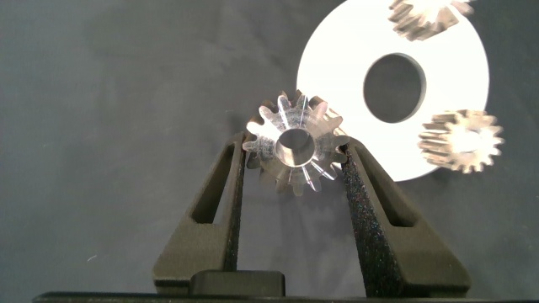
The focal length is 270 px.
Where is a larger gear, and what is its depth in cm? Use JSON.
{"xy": [290, 156], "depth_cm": 11.8}
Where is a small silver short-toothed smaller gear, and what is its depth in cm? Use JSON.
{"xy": [459, 142], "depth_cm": 17.6}
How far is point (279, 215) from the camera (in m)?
0.22
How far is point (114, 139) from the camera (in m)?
0.20
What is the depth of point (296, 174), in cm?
11.4
